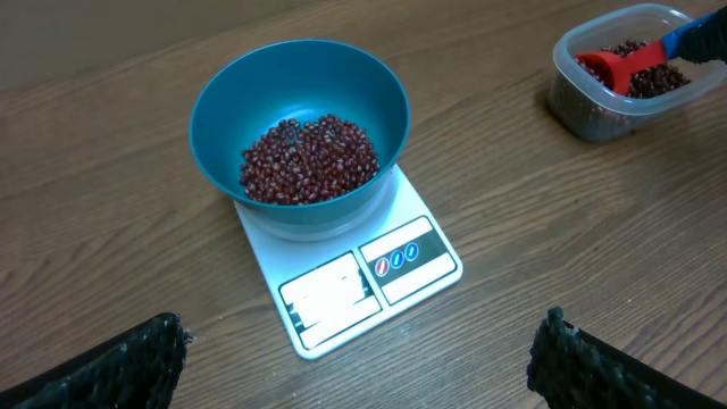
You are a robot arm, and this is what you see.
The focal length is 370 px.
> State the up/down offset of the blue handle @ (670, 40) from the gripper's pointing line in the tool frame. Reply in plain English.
That's 0.062 meters up, gripper frame.
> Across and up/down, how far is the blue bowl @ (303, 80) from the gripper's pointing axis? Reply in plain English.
The gripper should go 0.057 meters left and 0.026 meters up.
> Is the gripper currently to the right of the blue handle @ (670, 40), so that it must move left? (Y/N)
N
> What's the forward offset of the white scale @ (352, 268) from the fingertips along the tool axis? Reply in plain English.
About 0.181 meters along the axis.
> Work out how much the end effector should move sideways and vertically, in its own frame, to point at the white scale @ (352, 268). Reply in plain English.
Shift 0.010 meters left and 0.110 meters down.
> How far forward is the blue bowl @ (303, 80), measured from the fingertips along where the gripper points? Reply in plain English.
Estimated 0.290 meters.
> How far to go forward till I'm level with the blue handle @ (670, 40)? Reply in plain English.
Close to 0.259 meters.
